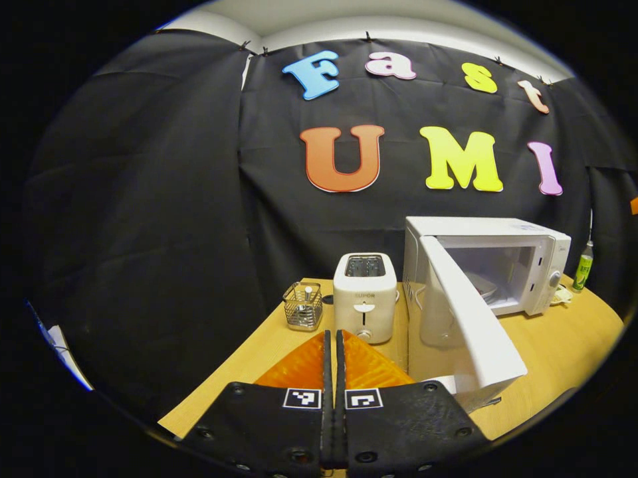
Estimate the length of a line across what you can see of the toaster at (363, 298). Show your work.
Physical span ≈ 11.7 cm
Opposite edges: (334, 298), (398, 298)
Apparent span = 398 - 334 = 64 px
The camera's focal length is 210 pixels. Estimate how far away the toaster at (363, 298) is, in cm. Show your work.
Depth = focal length · physical span / apparent span = 210 · 11.7 / 64 = 38.4 cm
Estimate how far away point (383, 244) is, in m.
0.751
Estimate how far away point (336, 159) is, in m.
0.710
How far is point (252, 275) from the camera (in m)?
0.815
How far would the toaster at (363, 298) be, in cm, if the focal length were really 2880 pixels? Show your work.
Depth = focal length · physical span / apparent span = 2880 · 11.7 / 64 = 526.5 cm
